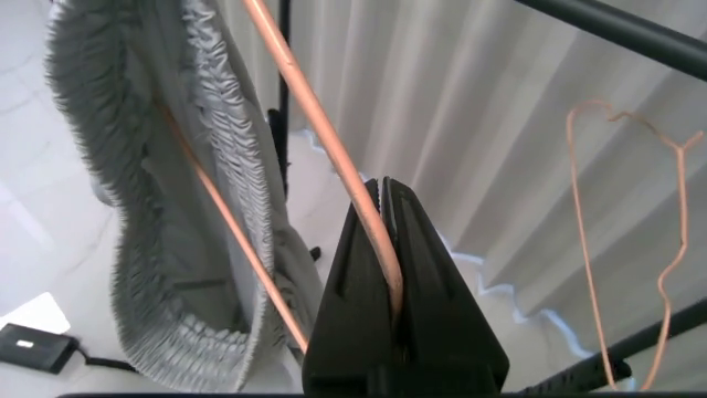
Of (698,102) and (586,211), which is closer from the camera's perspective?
(698,102)

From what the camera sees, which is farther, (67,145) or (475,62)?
(67,145)

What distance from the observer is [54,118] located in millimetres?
1605

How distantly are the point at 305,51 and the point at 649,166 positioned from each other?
1.248m

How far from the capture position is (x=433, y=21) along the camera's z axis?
41.58 inches

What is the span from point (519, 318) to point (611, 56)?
3.045 ft

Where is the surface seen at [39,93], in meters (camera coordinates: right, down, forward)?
(-1.499, -0.502, 1.688)

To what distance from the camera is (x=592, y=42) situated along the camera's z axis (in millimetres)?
814

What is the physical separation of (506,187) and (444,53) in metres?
0.471

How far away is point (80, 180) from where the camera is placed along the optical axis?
1423 mm

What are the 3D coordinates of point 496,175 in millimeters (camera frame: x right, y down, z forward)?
(473, -75, 1158)

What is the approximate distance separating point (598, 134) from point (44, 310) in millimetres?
1666

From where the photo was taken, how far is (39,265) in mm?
1167

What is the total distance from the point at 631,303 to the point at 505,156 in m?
0.580

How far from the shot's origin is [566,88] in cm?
90.5

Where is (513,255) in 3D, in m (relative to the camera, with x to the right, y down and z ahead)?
(0.561, 0.200, 1.229)

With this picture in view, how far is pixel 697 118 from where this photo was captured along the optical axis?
0.761 meters

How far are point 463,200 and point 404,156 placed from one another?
0.288 metres

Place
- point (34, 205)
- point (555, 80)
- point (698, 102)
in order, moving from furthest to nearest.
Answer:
1. point (34, 205)
2. point (555, 80)
3. point (698, 102)

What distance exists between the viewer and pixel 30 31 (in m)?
1.986

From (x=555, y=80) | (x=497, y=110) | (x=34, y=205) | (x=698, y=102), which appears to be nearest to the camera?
(x=698, y=102)

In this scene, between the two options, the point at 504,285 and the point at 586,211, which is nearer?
the point at 586,211

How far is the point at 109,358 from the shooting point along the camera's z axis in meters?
1.029
